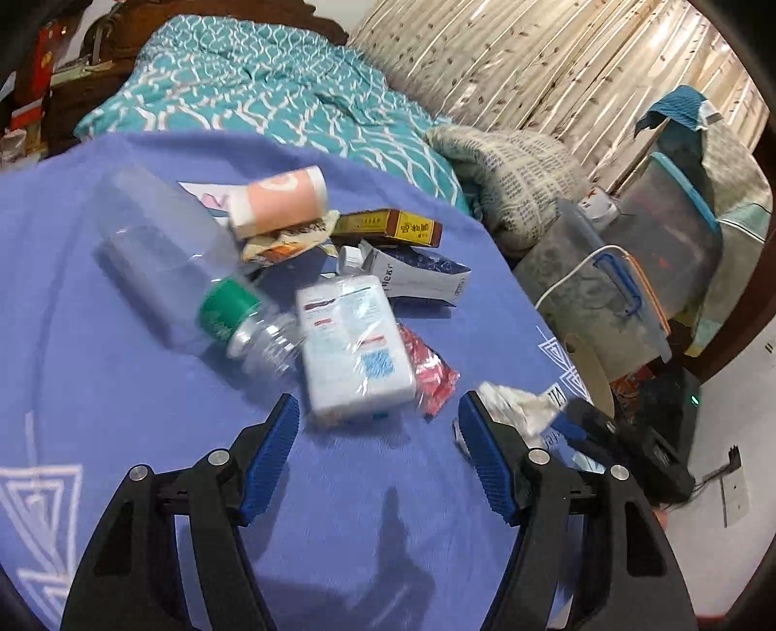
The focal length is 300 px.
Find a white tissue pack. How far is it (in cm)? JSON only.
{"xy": [357, 350], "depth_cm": 17.7}
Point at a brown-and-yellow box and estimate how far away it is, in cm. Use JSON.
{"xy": [388, 226], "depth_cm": 22.2}
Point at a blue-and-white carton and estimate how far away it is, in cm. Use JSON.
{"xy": [417, 277], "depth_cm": 25.9}
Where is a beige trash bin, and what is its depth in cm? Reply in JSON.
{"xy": [594, 374], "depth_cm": 55.5}
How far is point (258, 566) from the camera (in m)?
0.106
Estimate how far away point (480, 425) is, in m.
0.093
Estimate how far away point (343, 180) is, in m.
0.395
